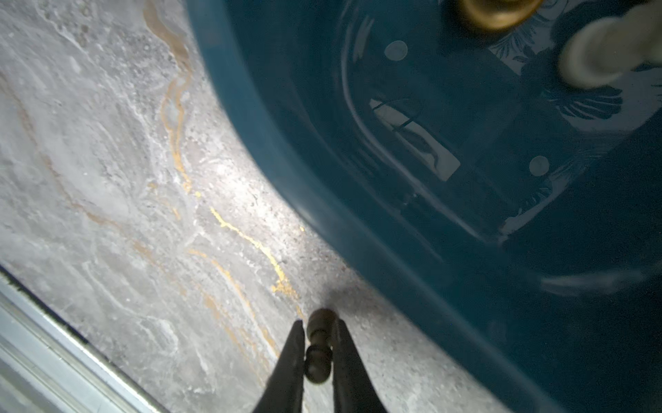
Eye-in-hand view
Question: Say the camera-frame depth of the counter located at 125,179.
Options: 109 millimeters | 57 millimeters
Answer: 109 millimeters

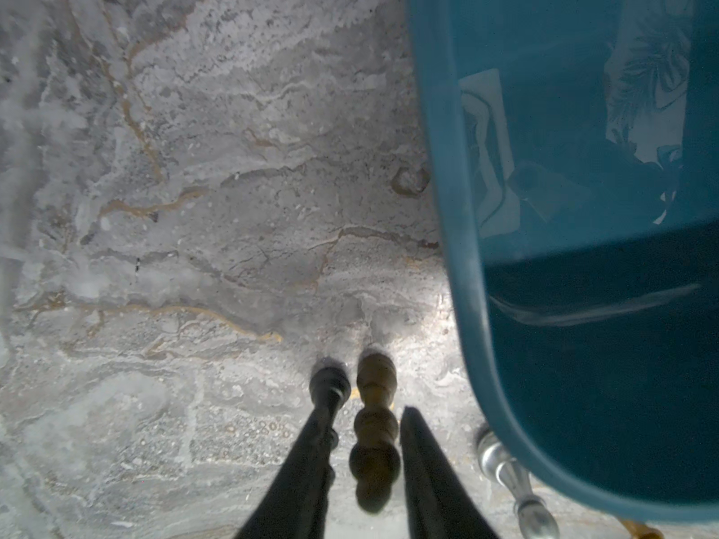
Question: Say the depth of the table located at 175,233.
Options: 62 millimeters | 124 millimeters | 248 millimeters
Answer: 124 millimeters

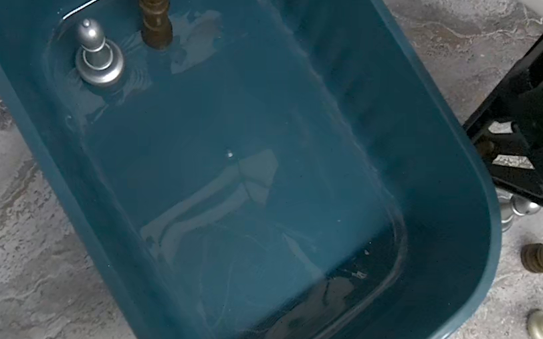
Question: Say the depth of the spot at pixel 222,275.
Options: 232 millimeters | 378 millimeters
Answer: 232 millimeters

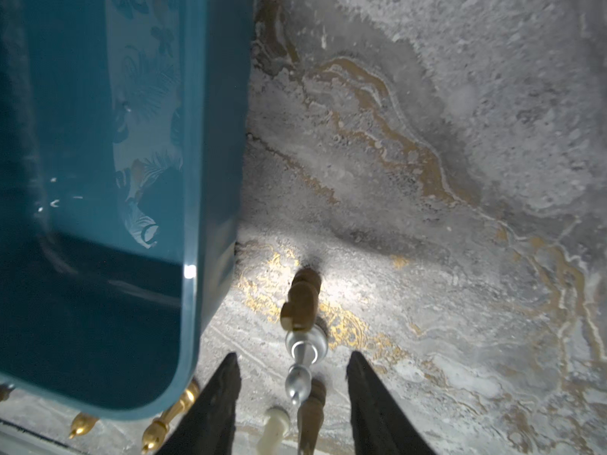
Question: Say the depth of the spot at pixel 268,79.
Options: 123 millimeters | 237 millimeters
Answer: 123 millimeters

